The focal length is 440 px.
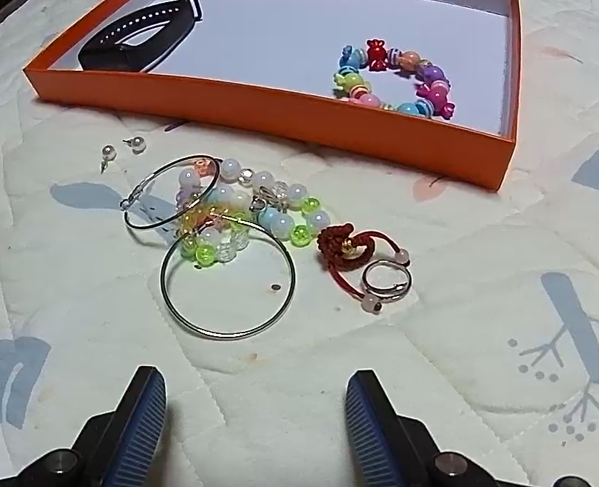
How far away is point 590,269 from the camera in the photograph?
146 mm

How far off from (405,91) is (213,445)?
7.59 inches

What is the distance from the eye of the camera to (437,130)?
167 mm

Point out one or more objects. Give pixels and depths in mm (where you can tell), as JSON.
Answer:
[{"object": "colourful bead bracelet", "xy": [393, 82]}, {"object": "orange tray", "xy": [251, 109], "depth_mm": 201}, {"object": "ring", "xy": [373, 285]}, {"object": "black wristband", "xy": [144, 33]}]

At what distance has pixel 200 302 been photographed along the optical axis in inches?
6.27

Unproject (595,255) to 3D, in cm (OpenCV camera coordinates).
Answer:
(12.1, 0.3, 14.9)

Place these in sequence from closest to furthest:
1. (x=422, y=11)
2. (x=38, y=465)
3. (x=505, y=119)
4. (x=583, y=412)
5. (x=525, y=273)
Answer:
(x=38, y=465), (x=583, y=412), (x=525, y=273), (x=505, y=119), (x=422, y=11)

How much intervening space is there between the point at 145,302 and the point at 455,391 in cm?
11.7

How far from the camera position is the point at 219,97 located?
20.1cm

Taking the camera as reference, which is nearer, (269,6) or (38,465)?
(38,465)

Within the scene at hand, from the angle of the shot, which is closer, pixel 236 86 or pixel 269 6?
pixel 236 86

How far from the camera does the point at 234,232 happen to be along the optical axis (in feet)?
0.569

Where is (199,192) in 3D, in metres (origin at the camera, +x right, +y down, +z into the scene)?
(-0.043, -0.022, 0.186)

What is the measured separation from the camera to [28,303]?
16.5cm

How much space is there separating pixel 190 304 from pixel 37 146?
0.165 m

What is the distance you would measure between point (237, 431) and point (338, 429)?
32 mm

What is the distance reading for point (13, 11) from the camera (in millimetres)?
482

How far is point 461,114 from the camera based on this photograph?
0.208m
